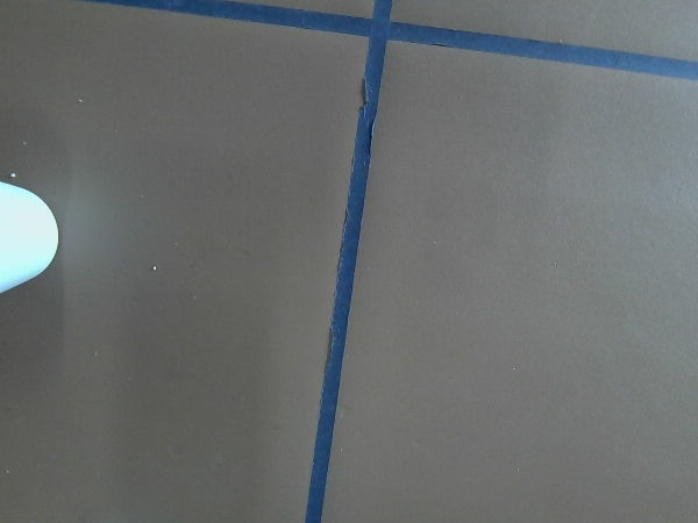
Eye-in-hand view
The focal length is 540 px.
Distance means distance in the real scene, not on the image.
Question: The spot at pixel (297, 221) is how far from the spot at pixel (317, 467)? Reply in plain English.
Answer: About 6.1 in.

Question: Where along the depth axis is the spot at pixel (375, 513), counting from the camera? Reply in plain English.
Answer: Roughly 13.4 in.

Question: From this vantage point, how far off is the spot at pixel (560, 280)? Reply in plain English.
Answer: It's roughly 12.8 in from the lens.

Question: From this vantage point, how far off is the spot at pixel (317, 467)? Reply in plain English.
Answer: Looks like 13.3 in.

Question: Under 20 in from the camera, the spot at pixel (297, 221)? Write 1 for yes and 0 for no.
Answer: 1

Question: How far does the spot at pixel (179, 20) lie from the point of view of this shot? Reply in plain English.
Answer: The spot at pixel (179, 20) sits about 12.2 in away.

Question: Using depth, how far is the spot at pixel (205, 473) from the spot at pixel (494, 199)? Reply in plain English.
Answer: approx 9.7 in

Question: What is the distance between the camera and the spot at pixel (494, 199)? Reply in plain English.
Answer: 12.6 in from the camera.

